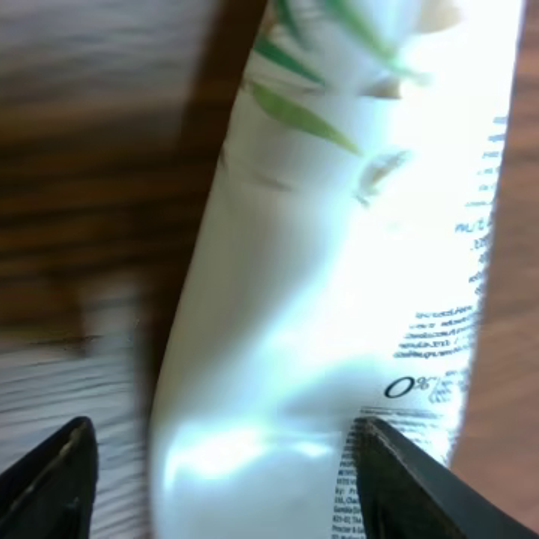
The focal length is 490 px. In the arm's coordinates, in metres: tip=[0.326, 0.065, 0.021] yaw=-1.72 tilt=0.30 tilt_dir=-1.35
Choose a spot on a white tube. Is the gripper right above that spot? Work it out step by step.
White tube: at (324, 336)
Where the gripper would land: (213, 422)
Error right in the image: about 0.022 m
Error up in the image: about 0.019 m
Image right, in the arm's axes = (cos(yaw), sin(yaw)) = (cos(-1.72), sin(-1.72)) = (-0.149, -0.989)
Image up, in the arm's axes = (-sin(yaw), cos(yaw)) = (0.989, -0.149)
Move = error right * image right + error up * image up = 0.022 * (-0.149, -0.989) + 0.019 * (0.989, -0.149) = (0.016, -0.025) m
Target = tip + move = (0.326, 0.065) + (0.016, -0.025) = (0.342, 0.040) m
Distance to move = sqrt(0.016^2 + (-0.025)^2) = 0.030 m
Lined up (within 0.02 m)? 0.030 >= 0.02, so no
